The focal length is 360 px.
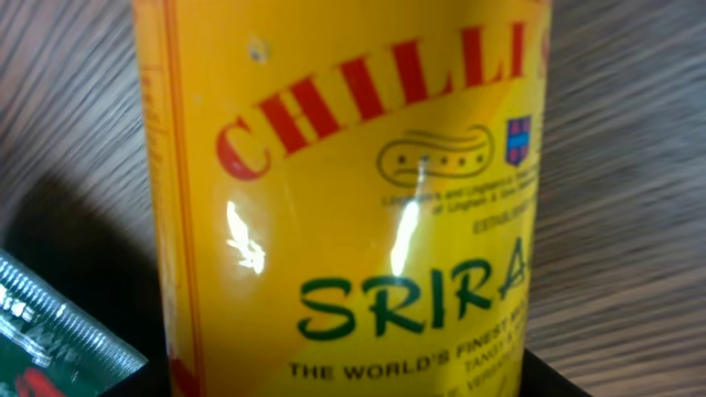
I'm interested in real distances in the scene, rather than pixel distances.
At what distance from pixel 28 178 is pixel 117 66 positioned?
0.175 feet

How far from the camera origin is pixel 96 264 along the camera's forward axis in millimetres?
117

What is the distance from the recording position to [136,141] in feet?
0.305

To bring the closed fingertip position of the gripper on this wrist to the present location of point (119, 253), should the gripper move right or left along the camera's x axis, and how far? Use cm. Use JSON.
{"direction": "left", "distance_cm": 7.3}

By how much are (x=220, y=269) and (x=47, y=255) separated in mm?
112

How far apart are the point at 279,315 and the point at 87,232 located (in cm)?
9.9

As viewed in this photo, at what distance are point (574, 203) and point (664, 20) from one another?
0.036 meters

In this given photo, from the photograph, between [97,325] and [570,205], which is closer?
[570,205]

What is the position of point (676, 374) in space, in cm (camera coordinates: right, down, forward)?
(8.5, 4.6, 9.3)

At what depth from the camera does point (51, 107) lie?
0.307ft

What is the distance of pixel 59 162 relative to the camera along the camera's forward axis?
0.333 feet

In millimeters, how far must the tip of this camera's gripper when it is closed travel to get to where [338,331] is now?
54

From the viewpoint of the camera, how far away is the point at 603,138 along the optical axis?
0.071 meters

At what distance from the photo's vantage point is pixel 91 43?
83mm

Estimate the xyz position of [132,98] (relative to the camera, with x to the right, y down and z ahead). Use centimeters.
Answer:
(-5.3, -2.4, 8.7)

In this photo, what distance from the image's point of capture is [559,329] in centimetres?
9.4

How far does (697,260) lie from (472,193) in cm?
7.2

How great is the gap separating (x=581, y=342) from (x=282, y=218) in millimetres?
94

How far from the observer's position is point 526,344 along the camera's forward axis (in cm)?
9.8

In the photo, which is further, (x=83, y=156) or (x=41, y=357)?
(x=41, y=357)

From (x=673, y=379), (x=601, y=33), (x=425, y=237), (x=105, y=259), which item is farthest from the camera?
(x=105, y=259)

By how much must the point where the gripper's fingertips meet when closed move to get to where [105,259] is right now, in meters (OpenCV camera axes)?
(-0.079, -0.015, 0.020)

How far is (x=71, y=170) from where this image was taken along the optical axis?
102mm

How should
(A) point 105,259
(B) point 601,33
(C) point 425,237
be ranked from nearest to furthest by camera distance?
1. (C) point 425,237
2. (B) point 601,33
3. (A) point 105,259

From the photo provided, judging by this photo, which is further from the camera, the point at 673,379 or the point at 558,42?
the point at 673,379

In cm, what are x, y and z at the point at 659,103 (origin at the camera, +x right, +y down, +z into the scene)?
(5.8, -1.8, 6.6)

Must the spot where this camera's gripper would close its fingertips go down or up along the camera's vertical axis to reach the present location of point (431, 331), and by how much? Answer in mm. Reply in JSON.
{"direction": "up", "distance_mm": 18}
